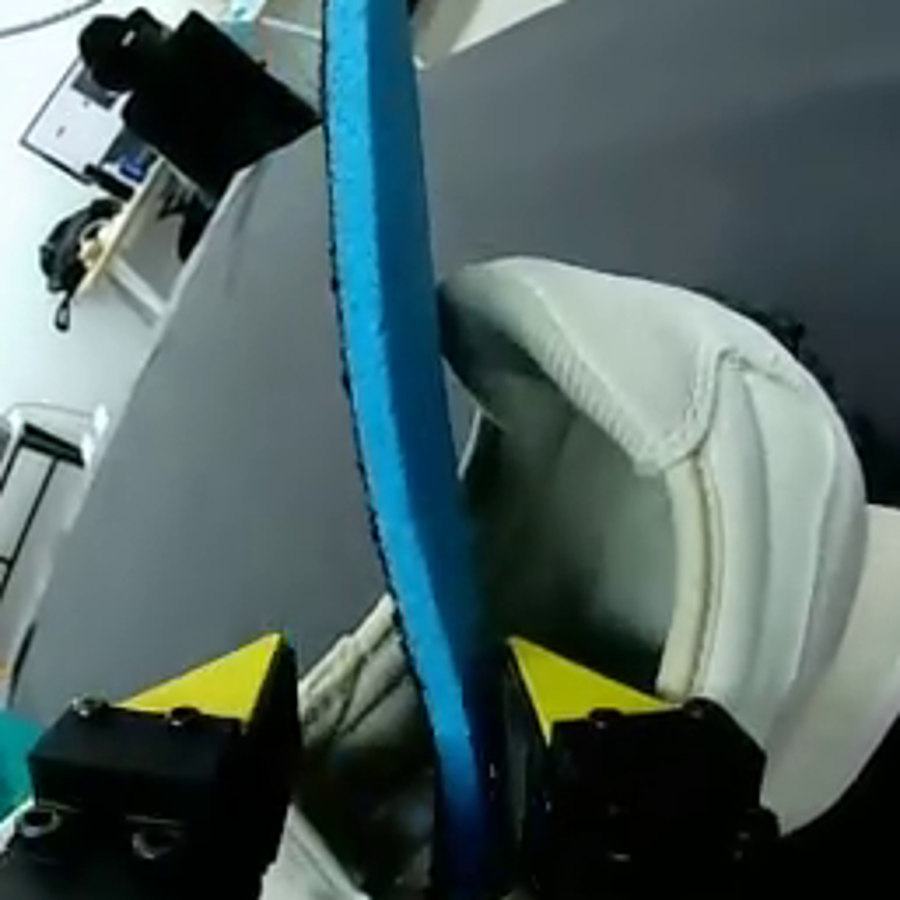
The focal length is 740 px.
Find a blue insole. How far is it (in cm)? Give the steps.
Location: (397, 348)
Endpoints: (352, 415), (446, 402)
Apparent size = √((446 − 352)² + (415 − 402)²) = 95 px
Physical size ≈ 1.3 cm
Distance from the camera = focal length × physical size / apparent size = 740 × 1.3 / 95 = 10.1 cm
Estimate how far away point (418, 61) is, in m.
3.068
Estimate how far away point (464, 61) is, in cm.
51.1
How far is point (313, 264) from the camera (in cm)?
54.8
